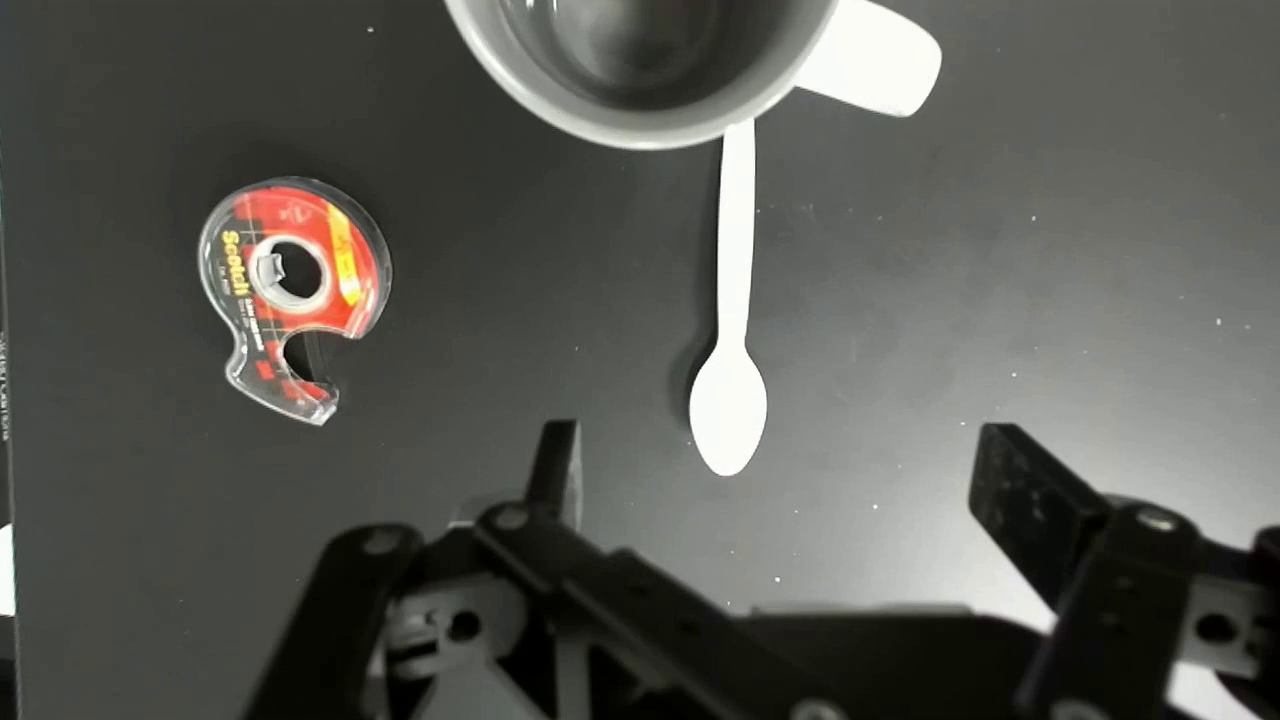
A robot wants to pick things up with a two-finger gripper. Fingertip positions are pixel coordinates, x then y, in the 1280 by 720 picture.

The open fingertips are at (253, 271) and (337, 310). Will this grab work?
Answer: No

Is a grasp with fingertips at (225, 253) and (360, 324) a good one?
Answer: No

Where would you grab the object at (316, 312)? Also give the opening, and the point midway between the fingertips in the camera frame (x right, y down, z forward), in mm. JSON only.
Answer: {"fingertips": [[184, 232], [398, 344]], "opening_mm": 88, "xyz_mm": [-136, -29, 285]}

